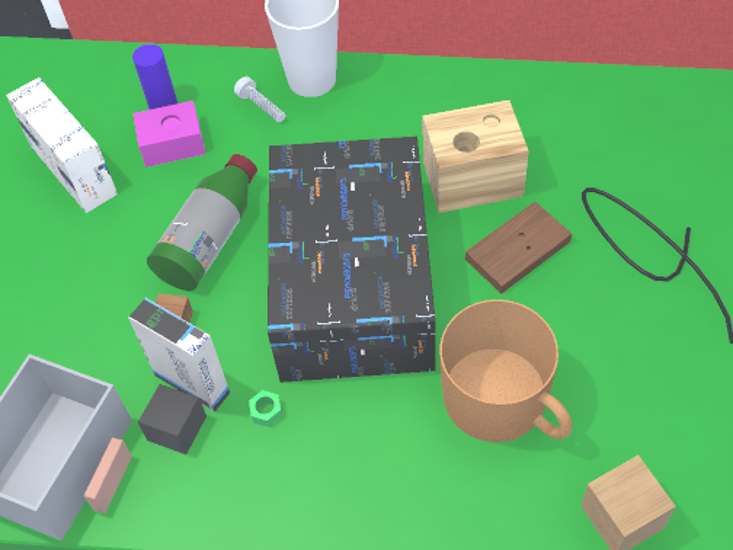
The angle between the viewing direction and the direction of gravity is 33°.
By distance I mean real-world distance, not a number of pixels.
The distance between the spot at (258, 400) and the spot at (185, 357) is 3.7 in.
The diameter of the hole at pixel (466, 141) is 1.0 in.
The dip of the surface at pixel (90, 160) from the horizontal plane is 90°.
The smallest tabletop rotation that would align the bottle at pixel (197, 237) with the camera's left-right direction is 65°.
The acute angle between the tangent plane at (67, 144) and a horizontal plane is 0°.
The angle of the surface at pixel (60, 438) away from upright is 90°.
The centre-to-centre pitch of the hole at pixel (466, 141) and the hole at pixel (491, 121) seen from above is 1.4 in.
